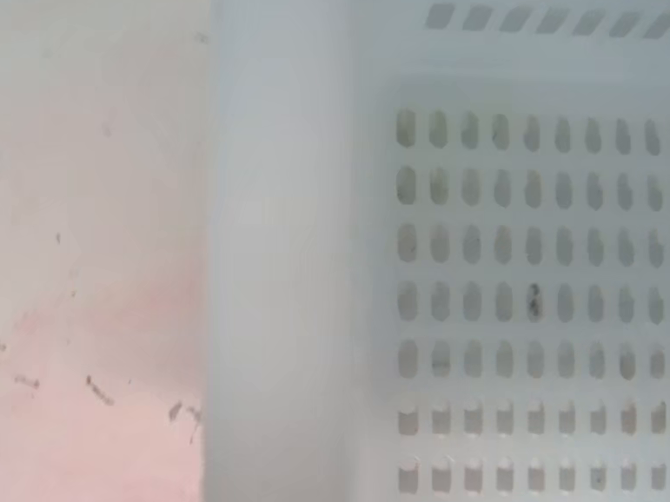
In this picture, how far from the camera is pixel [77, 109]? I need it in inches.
6.7
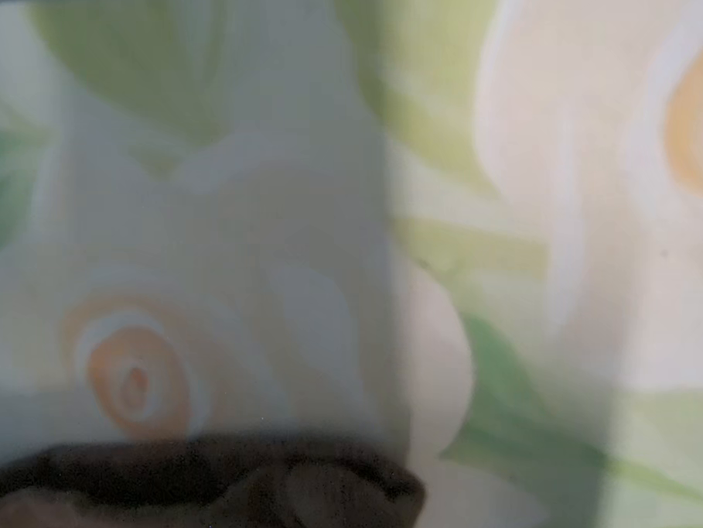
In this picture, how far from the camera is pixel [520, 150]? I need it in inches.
2.6
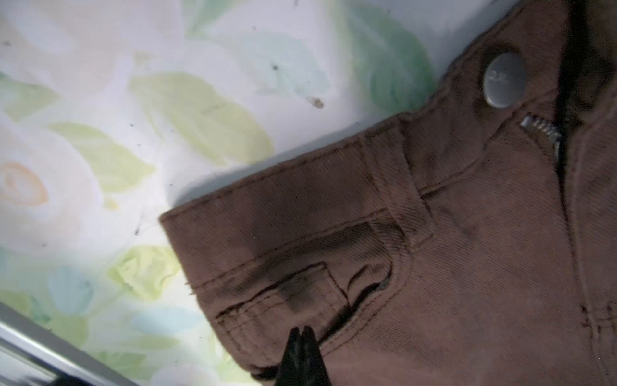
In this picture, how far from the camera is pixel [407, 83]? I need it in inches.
3.6
